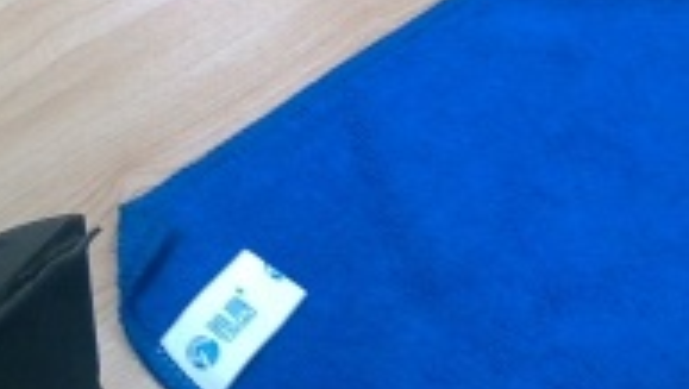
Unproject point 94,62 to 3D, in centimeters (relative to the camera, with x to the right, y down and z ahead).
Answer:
(-7.5, -3.9, 23.1)

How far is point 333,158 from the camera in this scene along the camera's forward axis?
0.221 m

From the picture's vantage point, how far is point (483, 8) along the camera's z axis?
0.261m

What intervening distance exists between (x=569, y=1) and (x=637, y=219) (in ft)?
0.283

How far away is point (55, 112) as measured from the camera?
220 mm

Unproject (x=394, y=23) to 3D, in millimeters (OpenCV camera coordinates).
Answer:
(16, -56, 253)

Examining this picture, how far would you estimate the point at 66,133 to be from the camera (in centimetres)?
21.7

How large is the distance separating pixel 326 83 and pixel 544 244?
80 millimetres

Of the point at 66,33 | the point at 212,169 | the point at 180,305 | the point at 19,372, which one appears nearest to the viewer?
the point at 19,372

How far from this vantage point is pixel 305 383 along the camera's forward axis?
0.185 metres

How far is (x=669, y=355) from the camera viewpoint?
19.9 centimetres

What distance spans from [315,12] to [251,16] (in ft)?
0.068

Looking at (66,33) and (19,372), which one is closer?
(19,372)

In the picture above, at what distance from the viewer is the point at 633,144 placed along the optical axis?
0.774ft

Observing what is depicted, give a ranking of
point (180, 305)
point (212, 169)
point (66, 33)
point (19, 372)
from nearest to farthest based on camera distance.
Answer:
point (19, 372) < point (180, 305) < point (212, 169) < point (66, 33)

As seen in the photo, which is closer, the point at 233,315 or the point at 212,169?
the point at 233,315

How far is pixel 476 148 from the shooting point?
0.228 metres

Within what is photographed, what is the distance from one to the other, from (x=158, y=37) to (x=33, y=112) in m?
0.044

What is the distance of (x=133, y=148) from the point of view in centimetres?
21.7

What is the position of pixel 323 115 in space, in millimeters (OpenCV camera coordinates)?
(-6, -23, 229)

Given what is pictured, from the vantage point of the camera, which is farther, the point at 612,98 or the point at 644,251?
the point at 612,98

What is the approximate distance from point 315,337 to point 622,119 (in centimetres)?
12.0
